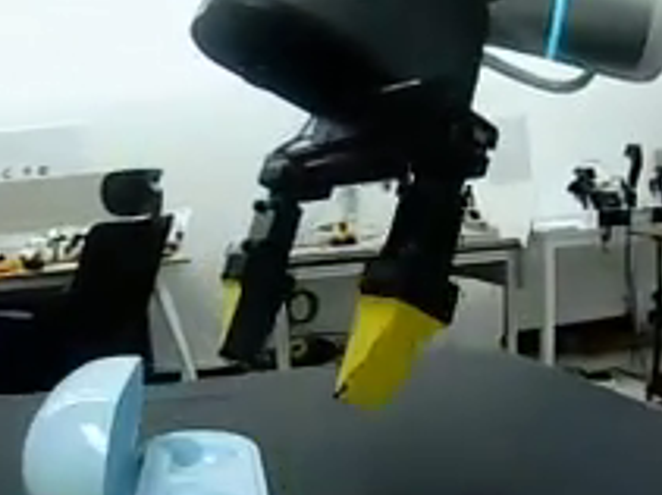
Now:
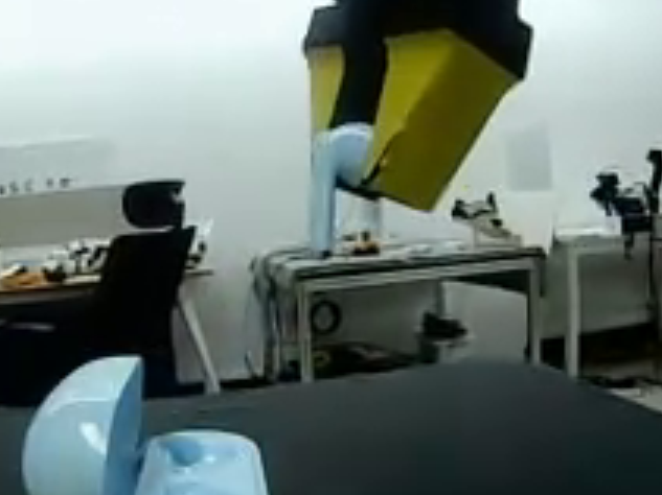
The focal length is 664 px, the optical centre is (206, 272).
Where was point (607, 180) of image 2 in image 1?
[584, 173]
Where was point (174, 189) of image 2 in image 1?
[152, 177]
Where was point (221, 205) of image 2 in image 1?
[197, 192]
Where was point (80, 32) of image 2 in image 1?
[59, 20]
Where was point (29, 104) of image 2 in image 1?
[8, 92]
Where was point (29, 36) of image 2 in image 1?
[9, 23]
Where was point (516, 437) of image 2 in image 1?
[497, 424]
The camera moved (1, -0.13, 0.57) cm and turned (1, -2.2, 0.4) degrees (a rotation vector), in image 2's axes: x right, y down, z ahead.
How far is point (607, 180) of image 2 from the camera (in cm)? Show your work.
Same point in image 1: (584, 173)
Lens distortion: too large to triangulate
Depth by eye ~ 268.5 cm
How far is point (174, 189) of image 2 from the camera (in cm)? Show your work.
Same point in image 1: (152, 177)
Lens distortion: small
Without the rotation = (152, 177) rotated by (-1, 2.2, -0.4) degrees = (177, 189)
Shift in x = 177 - 174 = 3 px, too small to triangulate
Depth by eye ~ 213.1 cm
